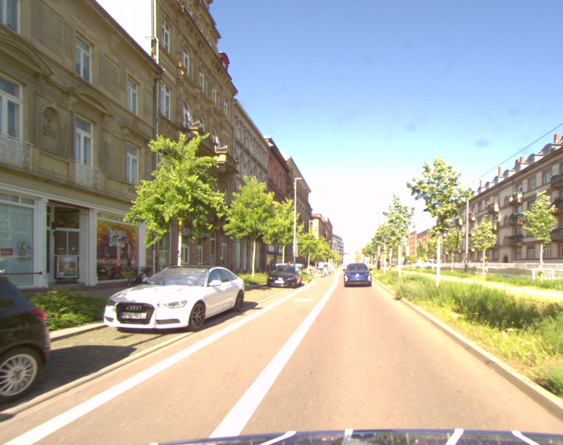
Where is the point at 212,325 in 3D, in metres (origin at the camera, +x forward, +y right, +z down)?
(9.02, -1.76, 2.78)

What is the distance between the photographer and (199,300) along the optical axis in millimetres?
8051

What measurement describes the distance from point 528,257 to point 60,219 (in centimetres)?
4958

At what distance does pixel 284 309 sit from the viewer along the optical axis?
11.8m

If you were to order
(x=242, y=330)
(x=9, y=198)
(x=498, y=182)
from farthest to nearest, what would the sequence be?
(x=498, y=182) > (x=9, y=198) > (x=242, y=330)

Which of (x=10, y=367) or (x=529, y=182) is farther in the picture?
(x=529, y=182)

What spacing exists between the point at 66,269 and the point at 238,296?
9266 millimetres

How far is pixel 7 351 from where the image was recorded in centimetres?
419

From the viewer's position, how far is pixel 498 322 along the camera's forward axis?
7.32 meters

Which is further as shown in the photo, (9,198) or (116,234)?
(116,234)

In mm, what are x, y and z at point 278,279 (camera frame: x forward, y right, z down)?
(19866, -5, 3510)

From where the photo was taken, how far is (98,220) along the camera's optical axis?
669 inches

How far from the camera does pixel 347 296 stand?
50.6 ft

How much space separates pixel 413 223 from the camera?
21375mm

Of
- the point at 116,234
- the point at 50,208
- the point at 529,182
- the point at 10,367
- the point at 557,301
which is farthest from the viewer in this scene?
the point at 529,182

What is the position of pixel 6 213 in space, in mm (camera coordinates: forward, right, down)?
(13333, -8946, -136)

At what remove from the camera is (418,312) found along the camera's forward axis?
355 inches

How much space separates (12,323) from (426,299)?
34.6 feet

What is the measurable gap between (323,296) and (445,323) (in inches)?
330

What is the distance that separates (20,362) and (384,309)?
29.7 ft

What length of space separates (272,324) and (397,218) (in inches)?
574

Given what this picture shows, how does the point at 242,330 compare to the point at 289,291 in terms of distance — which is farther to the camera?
the point at 289,291

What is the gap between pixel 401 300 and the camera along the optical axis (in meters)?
11.9
